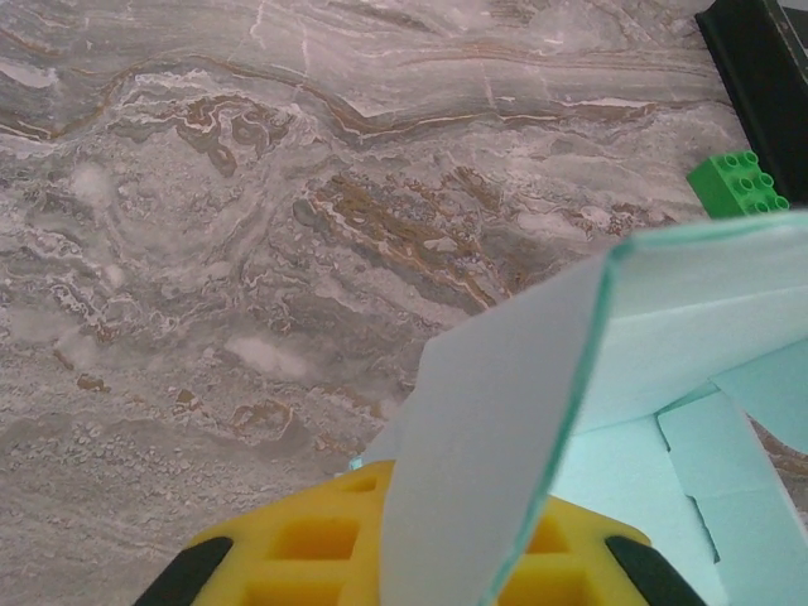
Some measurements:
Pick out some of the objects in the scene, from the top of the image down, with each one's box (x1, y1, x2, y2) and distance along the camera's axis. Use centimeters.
1. black plastic object: [696, 0, 808, 206]; 32.5 cm
2. green toy brick: [687, 150, 789, 218]; 27.7 cm

